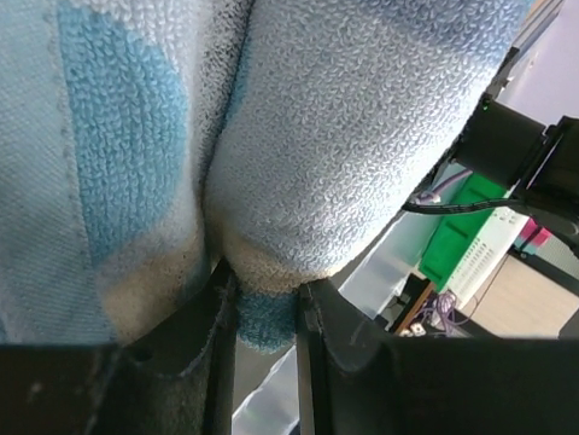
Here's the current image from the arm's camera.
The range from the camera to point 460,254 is 0.763 m.
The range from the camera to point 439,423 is 0.031 m.
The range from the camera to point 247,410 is 0.388 m.
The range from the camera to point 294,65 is 0.091 m.
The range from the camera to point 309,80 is 0.091 m.
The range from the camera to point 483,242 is 0.733 m.
